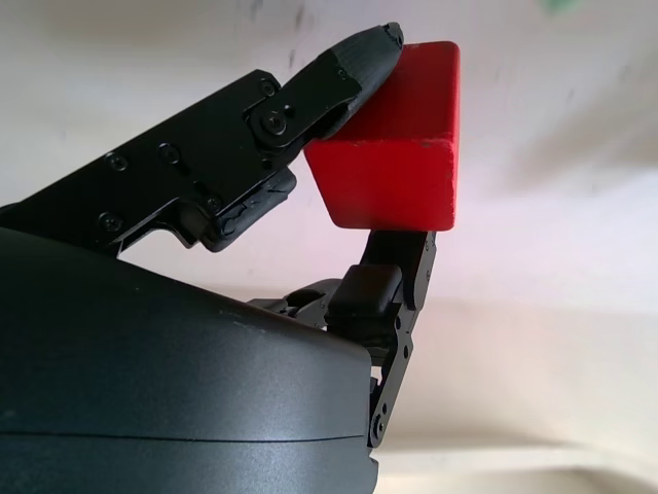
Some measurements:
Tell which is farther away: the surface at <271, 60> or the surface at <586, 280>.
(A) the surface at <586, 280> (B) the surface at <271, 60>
(A) the surface at <586, 280>
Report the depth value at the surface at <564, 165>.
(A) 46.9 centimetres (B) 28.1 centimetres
(B) 28.1 centimetres
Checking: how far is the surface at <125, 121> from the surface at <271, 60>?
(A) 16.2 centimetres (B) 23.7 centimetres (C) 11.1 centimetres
(C) 11.1 centimetres
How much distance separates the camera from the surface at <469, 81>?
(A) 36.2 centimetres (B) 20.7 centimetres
(B) 20.7 centimetres
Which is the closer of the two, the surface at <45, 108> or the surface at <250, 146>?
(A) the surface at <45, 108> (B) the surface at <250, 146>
(B) the surface at <250, 146>
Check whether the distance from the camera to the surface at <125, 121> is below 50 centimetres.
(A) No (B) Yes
(B) Yes
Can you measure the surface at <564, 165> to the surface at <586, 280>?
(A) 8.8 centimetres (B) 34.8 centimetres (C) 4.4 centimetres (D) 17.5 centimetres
(B) 34.8 centimetres
